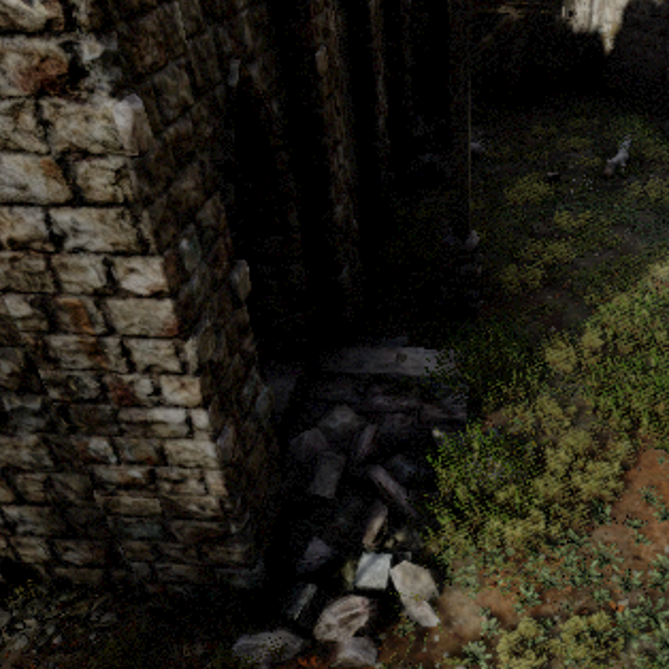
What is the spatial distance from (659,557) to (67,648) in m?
6.24

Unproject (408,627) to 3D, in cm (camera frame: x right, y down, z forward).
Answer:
(74, 294, 646)

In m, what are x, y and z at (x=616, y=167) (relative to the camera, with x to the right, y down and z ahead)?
(7.20, -4.15, 16.98)

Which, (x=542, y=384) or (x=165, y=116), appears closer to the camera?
(x=165, y=116)

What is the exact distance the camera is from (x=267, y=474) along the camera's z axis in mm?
7118

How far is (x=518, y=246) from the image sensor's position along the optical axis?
1377cm

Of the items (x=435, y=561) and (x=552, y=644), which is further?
(x=435, y=561)

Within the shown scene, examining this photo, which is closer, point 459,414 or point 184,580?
point 184,580

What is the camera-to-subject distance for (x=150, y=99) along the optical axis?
4.90 m

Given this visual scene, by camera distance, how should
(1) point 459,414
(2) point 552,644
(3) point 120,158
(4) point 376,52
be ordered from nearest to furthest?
(3) point 120,158 < (2) point 552,644 < (1) point 459,414 < (4) point 376,52

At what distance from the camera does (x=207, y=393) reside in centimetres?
568

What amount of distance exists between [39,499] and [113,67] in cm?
447

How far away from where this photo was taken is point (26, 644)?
7.23 m

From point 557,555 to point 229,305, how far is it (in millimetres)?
4278

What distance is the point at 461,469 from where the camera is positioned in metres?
7.90

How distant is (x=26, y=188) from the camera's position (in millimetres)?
4916

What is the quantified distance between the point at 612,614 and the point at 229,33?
273 inches

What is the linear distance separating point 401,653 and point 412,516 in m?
1.54

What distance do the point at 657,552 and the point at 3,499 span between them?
680 cm

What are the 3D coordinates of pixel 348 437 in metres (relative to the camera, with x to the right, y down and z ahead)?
(0.22, 1.37, 8.72)

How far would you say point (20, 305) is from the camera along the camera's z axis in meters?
5.45

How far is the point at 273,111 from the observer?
8.69 metres

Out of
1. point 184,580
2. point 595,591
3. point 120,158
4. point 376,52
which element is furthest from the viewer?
point 376,52
